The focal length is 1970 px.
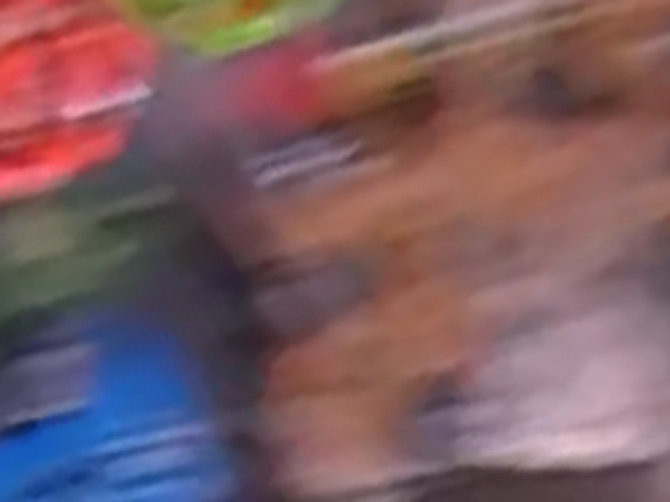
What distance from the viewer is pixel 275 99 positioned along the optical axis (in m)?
0.451

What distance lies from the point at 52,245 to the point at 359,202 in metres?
0.086

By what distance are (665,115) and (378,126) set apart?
8.3 centimetres

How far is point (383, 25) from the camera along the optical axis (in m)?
0.475

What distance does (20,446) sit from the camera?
16.88 inches

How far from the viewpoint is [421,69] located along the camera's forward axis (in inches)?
18.72

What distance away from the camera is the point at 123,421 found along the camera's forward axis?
44.1cm

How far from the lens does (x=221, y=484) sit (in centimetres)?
46.5

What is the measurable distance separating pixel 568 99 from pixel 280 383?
10.5 centimetres

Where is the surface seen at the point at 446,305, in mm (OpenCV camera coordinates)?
(27, 13, 478)

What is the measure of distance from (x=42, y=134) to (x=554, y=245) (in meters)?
0.186

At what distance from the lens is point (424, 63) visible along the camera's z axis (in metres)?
0.476

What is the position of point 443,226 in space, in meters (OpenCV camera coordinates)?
(0.027, -0.006, 0.481)

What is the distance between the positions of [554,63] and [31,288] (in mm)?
155

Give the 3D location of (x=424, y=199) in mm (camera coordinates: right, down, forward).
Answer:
(22, -13, 477)

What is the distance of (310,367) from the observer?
1.551ft

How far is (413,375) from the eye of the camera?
1.571 feet
